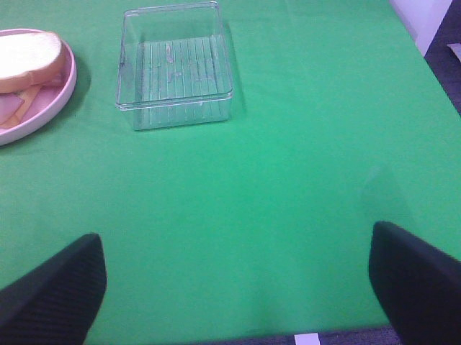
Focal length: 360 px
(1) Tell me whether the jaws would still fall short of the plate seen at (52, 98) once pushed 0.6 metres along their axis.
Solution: nope
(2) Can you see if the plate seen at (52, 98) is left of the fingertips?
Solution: yep
